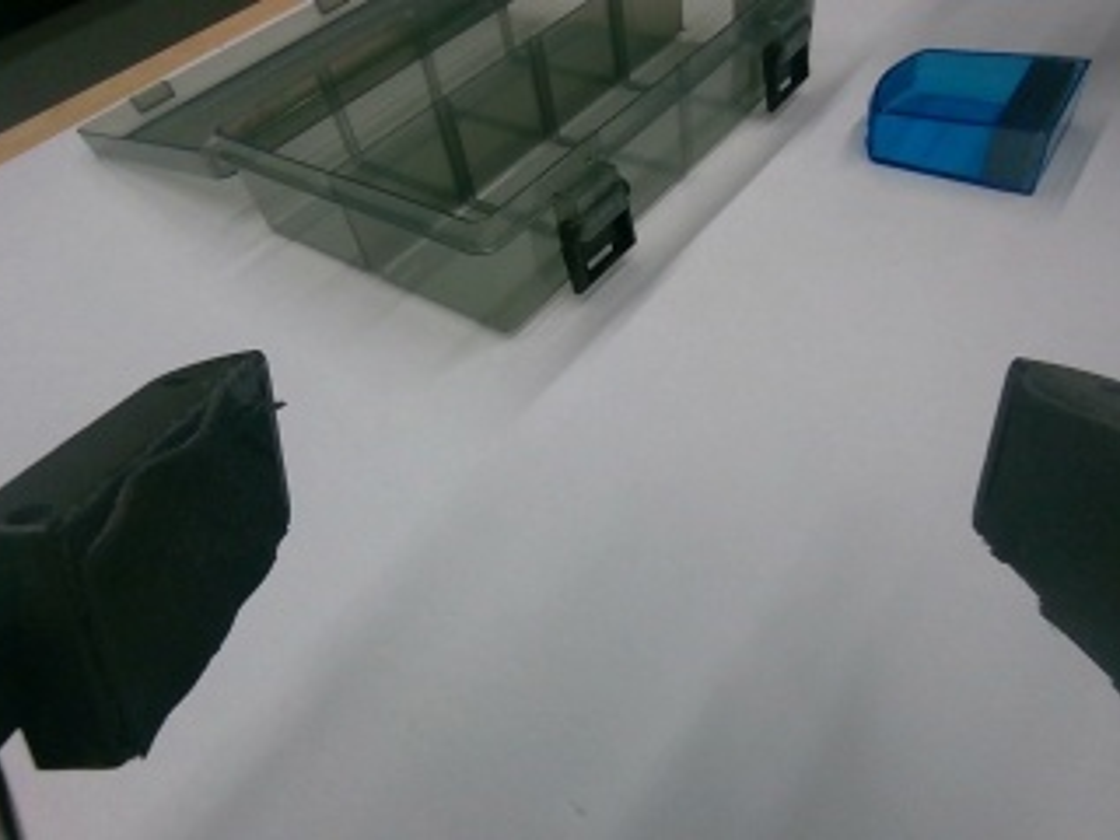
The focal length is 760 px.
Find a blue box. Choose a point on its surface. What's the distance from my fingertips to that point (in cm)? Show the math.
Where the fingertips would meet: pixel (644, 433), depth: about 11.2 cm
Blue box: pixel (971, 117), depth: about 25.5 cm
Forward = object depth - fingertip depth = 25.5 - 11.2 = 14.3 cm
Right of the fingertips: about 12.3 cm
Down from the fingertips: about -10.4 cm
Distance = sqrt(forward^2 + right^2 + down^2) = sqrt(14.3^2 + 12.3^2 + (-10.4)^2) = 21.5 cm
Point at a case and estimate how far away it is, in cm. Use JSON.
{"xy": [481, 159], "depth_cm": 27.4}
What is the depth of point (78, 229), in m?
0.31
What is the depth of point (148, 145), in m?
0.33
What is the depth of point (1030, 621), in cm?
15.0
